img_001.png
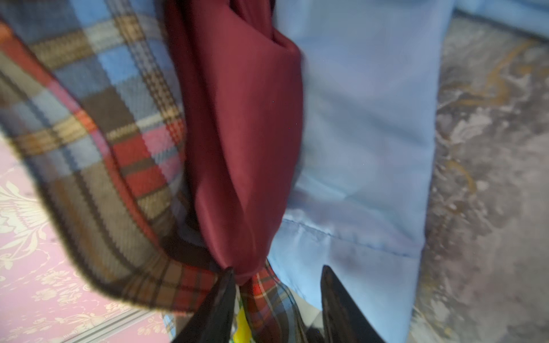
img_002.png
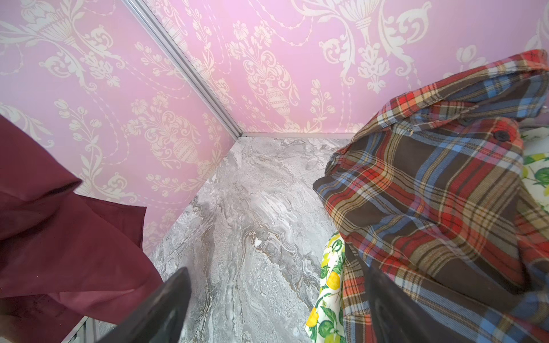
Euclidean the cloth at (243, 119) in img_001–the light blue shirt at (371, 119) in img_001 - 5.1 cm
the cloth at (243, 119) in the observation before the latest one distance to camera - 7.7 cm
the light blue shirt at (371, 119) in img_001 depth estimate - 7.7 cm
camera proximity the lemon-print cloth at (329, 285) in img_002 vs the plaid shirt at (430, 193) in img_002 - The plaid shirt
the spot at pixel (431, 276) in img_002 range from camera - 19.0 cm
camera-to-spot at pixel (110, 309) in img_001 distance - 67.0 cm
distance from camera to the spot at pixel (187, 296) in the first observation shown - 8.6 cm
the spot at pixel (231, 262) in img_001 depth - 9.4 cm
